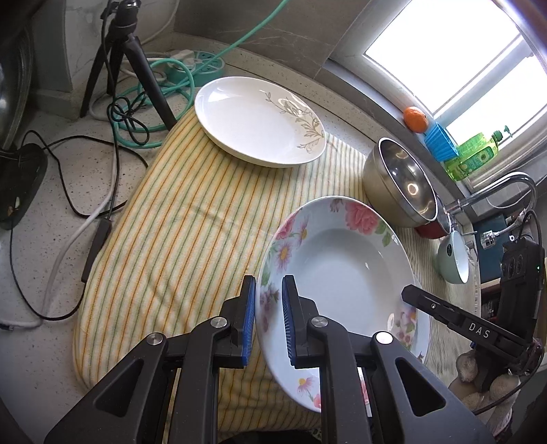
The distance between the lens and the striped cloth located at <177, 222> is 182 millimeters.
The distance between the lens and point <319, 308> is 155 millimeters.
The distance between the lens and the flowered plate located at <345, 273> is 176 millimeters.
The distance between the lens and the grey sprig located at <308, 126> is 291 millimeters.
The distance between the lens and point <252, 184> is 225 millimeters.
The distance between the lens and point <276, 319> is 118 millimeters.
